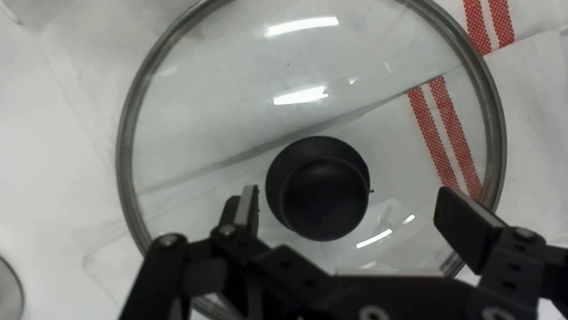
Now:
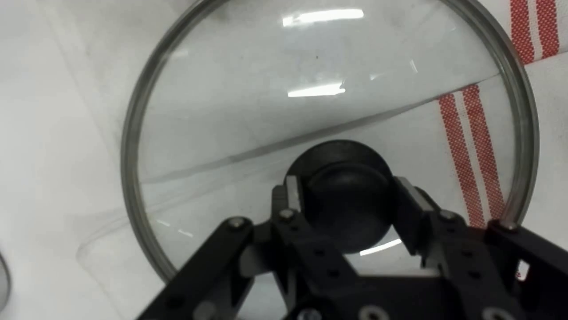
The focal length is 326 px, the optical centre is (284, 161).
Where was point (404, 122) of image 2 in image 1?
[376, 117]
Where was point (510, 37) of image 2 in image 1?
[466, 31]
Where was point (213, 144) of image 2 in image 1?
[200, 152]
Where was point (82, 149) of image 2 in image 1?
[82, 166]
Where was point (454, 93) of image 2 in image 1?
[421, 86]
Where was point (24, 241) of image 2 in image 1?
[35, 256]
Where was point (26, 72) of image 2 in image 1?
[27, 100]
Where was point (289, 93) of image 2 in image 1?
[267, 99]
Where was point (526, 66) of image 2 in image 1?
[485, 56]
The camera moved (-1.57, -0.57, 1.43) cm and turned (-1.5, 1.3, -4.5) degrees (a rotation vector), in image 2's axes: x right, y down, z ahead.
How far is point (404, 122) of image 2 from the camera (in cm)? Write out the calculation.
Match in image 1: (376, 117)
Lens distortion: small
Corrected for the turn = (376, 117) rotated by (1.5, -1.3, 4.5) degrees = (372, 116)
Disparity in x = 372 - 404 = -32 px
Pixels from centre = 372 - 284 = 88 px
Depth = (focal length * move right - pixels from centre * move ahead) / disparity = (326 * (-1.57) - 88 * 1.43) / (-32) = (-511.82 - 125.84) / (-32) = -637.66 / (-32) = 19.9 cm
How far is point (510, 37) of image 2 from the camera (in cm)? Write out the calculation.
Match in image 1: (466, 31)
Lens distortion: small
Corrected for the turn = (466, 31) rotated by (1.5, -1.3, 4.5) degrees = (468, 37)
Disparity in x = 468 - 510 = -42 px
Pixels from centre = 468 - 284 = 184 px
Depth = (focal length * move right - pixels from centre * move ahead) / disparity = (326 * (-1.57) - 184 * 1.43) / (-42) = (-511.82 - 263.12) / (-42) = -774.94 / (-42) = 18.5 cm
